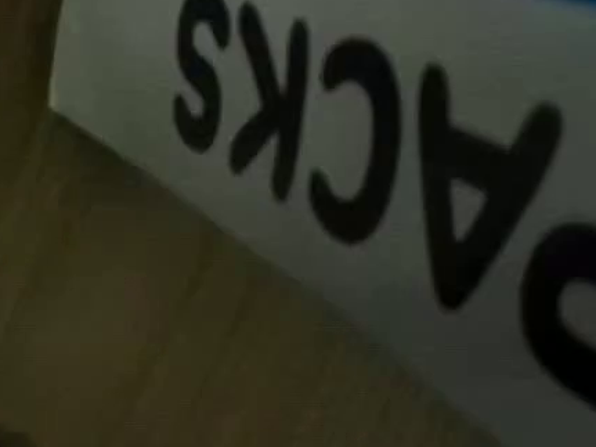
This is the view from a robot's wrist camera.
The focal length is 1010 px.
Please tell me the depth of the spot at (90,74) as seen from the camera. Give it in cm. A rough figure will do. 17
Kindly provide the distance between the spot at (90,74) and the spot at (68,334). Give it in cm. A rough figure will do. 6
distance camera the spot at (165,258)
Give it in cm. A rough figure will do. 20
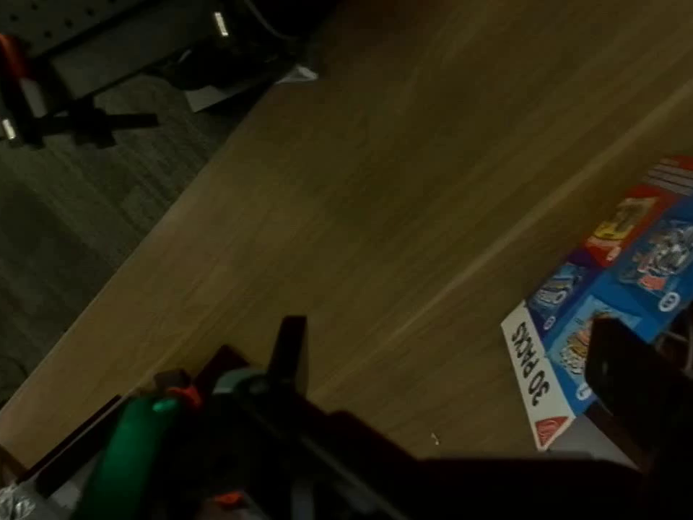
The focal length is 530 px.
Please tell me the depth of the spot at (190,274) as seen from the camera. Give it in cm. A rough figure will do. 67
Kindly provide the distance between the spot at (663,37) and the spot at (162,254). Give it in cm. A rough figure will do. 59
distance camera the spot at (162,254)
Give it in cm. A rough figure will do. 67
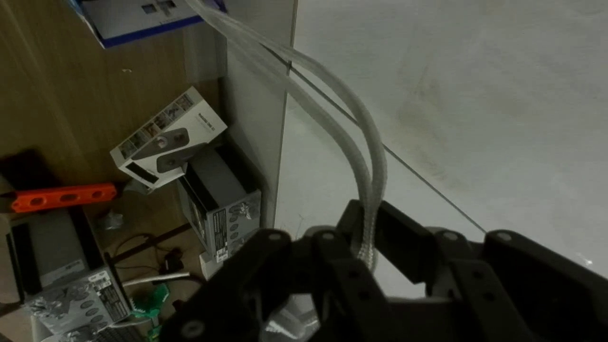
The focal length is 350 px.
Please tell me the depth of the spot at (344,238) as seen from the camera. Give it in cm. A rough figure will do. 13
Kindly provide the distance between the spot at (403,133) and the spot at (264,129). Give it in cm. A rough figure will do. 39
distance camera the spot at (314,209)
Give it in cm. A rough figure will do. 72
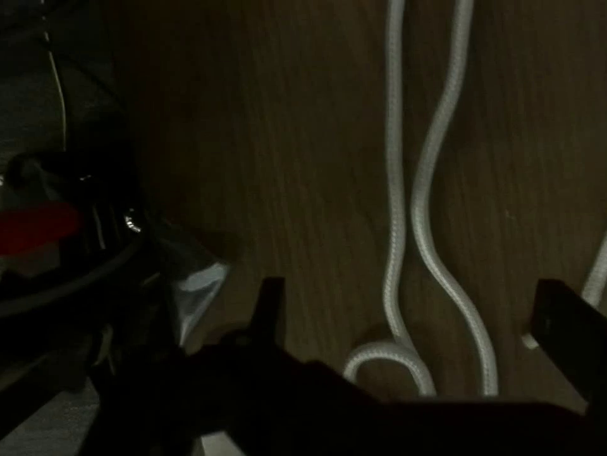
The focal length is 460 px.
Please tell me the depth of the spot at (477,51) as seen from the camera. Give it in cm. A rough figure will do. 18
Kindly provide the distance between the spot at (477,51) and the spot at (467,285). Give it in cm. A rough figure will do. 10
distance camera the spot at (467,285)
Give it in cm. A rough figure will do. 20
